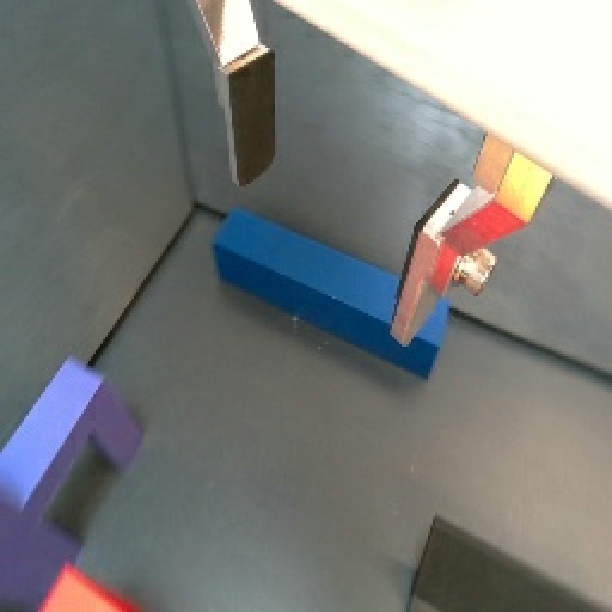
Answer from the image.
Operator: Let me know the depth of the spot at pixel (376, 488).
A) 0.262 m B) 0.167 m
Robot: A
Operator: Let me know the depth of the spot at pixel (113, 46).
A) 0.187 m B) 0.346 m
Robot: B
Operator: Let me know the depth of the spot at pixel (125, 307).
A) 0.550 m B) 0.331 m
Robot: B
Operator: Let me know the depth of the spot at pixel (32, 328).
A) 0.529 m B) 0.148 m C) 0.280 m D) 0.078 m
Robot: C
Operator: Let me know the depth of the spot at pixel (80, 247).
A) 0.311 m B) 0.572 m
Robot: A
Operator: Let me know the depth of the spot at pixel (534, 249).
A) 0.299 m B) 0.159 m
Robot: A
